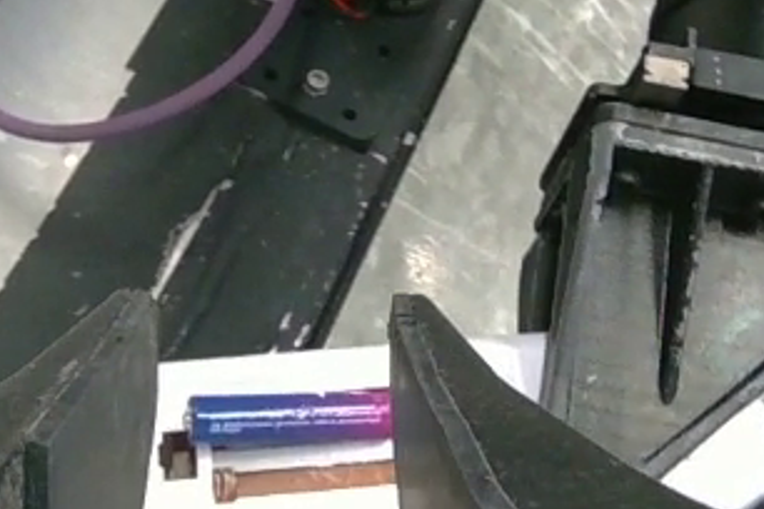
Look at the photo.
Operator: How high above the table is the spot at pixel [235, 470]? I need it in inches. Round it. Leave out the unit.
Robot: 8
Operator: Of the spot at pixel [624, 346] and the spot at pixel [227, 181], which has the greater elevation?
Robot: spot at pixel [624, 346]
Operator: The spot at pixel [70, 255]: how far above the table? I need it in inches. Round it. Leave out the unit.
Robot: 0
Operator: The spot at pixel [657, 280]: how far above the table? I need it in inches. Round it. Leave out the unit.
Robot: 9
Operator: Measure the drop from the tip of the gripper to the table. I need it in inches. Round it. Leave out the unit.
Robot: 11
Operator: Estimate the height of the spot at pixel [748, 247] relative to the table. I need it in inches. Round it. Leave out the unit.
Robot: 9
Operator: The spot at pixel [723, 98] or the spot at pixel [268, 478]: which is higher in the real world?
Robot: spot at pixel [723, 98]
